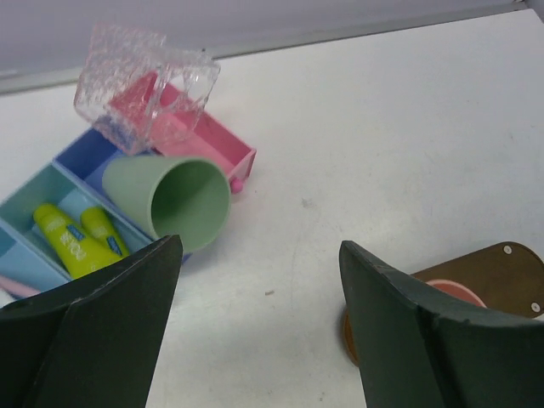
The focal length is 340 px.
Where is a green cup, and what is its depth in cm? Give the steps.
Pixel: (172, 195)
Edge pixels: (113, 201), (229, 206)
Apparent size = √((229 − 113)² + (206 − 201)²) = 116 px
Physical size ≈ 11.5 cm
Distance = focal length × physical size ÷ apparent size = 340 × 11.5 ÷ 116 = 33.7 cm
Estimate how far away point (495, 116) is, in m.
0.563
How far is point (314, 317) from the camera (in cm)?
40.8
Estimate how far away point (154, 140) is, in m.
0.351
